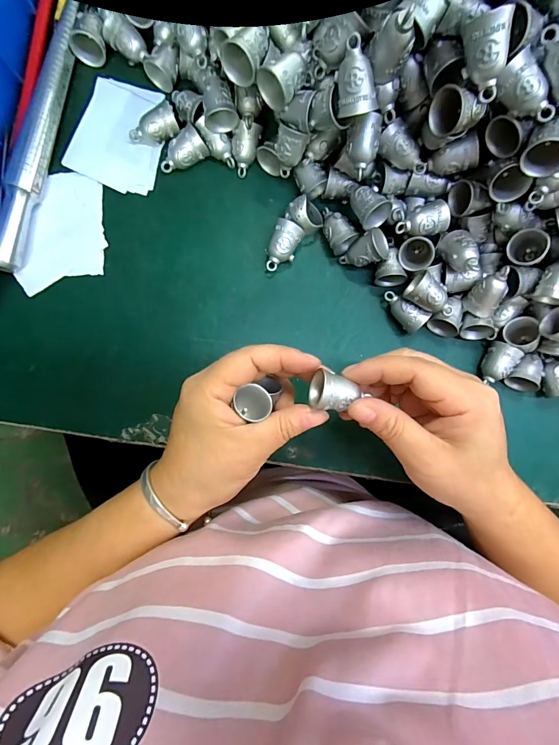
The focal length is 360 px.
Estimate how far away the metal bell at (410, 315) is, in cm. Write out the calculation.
Opposite edges: (383, 295), (428, 321)
True size ≈ 4.1 cm
Size in pixels = √((428 - 383)² + (321 - 295)²) = 52 px
Distance from the camera = focal length · true size / size in pixels = 360 · 4.1 / 52 = 28.4 cm
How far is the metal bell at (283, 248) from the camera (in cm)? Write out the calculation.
Opposite edges: (293, 221), (272, 272)
True size ≈ 4.3 cm
Size in pixels = √((293 - 272)² + (272 - 221)²) = 55 px
Distance from the camera = focal length · true size / size in pixels = 360 · 4.3 / 55 = 28.1 cm
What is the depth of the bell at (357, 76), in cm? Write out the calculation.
Opposite edges: (354, 32), (368, 113)
True size ≈ 4.9 cm
Size in pixels = √((368 - 354)² + (113 - 32)²) = 82 px
Distance from the camera = focal length · true size / size in pixels = 360 · 4.9 / 82 = 21.5 cm
